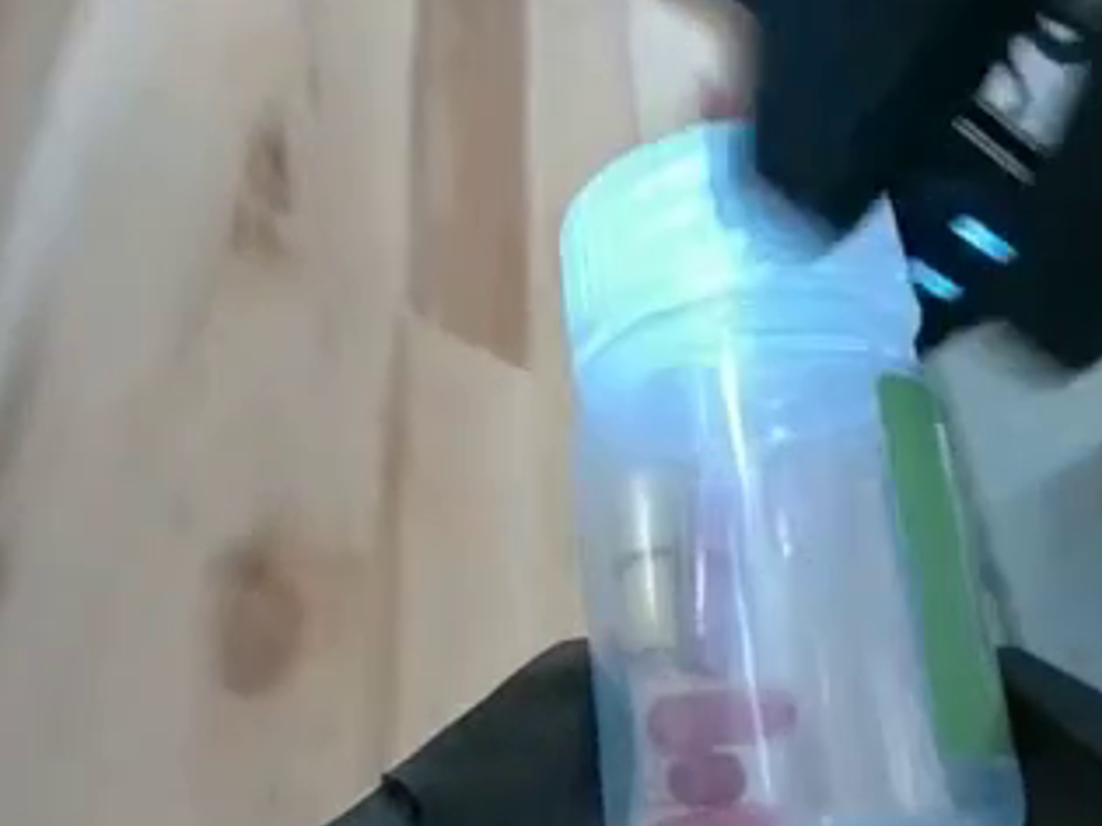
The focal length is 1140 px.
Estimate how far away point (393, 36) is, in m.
0.365
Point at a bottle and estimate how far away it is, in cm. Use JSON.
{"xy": [806, 726], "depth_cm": 8.9}
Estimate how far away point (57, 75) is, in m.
0.267
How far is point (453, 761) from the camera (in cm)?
7.8
